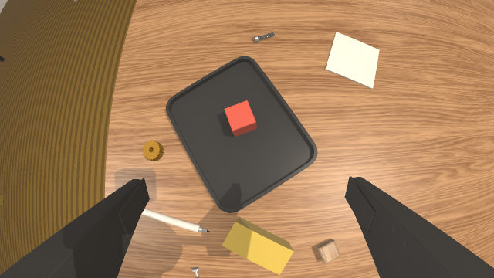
The TCP must translate sideways to align with the bolt at 195,271, by 0.063 metres left.
Straight-line range from the fingertips to the tray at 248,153: 0.175 metres.
The sideways and vertical offset from the gripper's axis to the pen is 0.090 metres left and 0.129 metres down.
Along the tool axis, the block at 328,251 sits beyond the tool tip by 0.079 metres.
